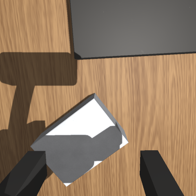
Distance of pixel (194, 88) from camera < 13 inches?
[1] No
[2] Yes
[2] Yes

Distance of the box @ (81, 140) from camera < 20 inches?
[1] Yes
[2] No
[1] Yes

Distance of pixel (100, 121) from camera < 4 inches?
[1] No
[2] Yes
[1] No

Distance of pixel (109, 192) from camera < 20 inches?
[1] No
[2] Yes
[2] Yes

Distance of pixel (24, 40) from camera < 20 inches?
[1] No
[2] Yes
[2] Yes

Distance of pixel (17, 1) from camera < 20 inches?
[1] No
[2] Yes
[2] Yes

